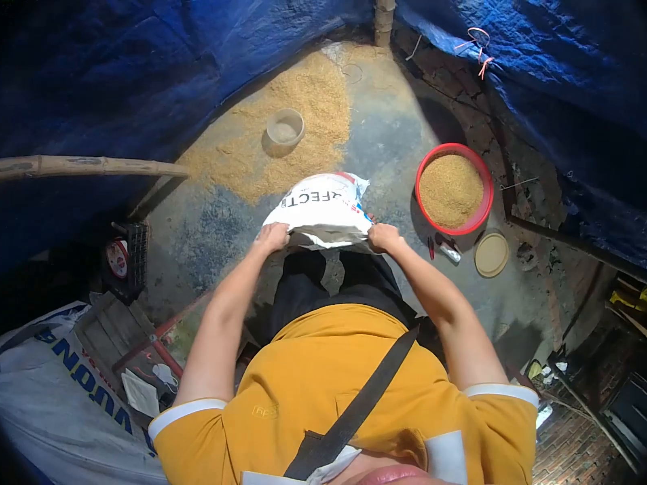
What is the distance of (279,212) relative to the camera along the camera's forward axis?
0.78 meters

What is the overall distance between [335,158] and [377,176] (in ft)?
0.74

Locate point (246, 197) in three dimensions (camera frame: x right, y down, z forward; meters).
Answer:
(-0.394, -0.228, 1.214)

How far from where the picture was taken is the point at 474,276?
1297 mm

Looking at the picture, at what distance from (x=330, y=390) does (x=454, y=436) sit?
0.13 m

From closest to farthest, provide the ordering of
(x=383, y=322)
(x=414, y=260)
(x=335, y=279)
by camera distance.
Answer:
(x=383, y=322) < (x=414, y=260) < (x=335, y=279)

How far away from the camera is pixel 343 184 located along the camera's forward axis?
963mm

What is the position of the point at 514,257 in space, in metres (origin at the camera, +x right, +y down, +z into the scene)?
(1.232, 0.099, 1.257)

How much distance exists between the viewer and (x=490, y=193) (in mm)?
1075

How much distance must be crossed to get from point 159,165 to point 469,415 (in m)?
1.25

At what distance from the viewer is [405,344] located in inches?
11.43

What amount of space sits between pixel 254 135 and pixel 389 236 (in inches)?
38.51

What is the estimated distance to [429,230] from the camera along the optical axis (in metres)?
1.23

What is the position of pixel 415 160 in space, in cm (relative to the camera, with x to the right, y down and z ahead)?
(47.1, -42.5, 117.0)

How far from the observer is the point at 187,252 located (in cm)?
130.6

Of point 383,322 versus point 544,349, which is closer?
point 383,322

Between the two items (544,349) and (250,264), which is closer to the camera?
(250,264)

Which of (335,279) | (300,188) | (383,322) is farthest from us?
(335,279)

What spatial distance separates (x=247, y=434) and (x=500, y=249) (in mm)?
1590

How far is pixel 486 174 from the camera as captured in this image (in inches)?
41.66

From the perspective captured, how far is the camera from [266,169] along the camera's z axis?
1193 mm

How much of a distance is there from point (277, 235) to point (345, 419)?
43.8 centimetres

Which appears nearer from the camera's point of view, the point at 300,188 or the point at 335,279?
the point at 300,188
